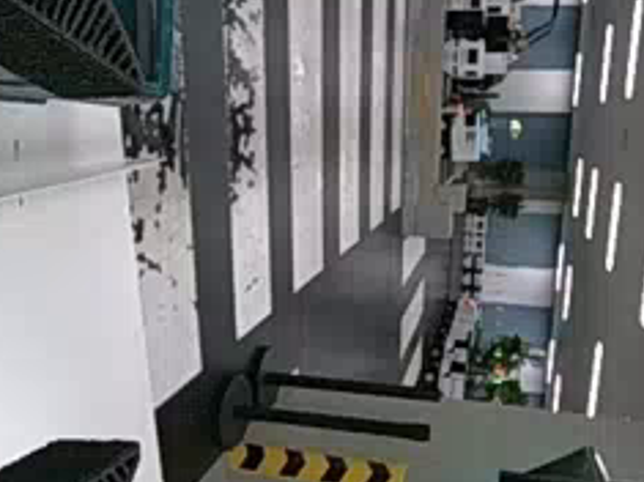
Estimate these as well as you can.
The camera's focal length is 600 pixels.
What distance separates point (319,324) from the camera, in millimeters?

3902 mm.

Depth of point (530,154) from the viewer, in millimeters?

I'd estimate 14449 mm.

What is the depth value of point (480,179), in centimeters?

1474.8 cm or so.

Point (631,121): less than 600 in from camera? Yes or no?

Yes

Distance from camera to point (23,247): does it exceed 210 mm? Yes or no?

Yes

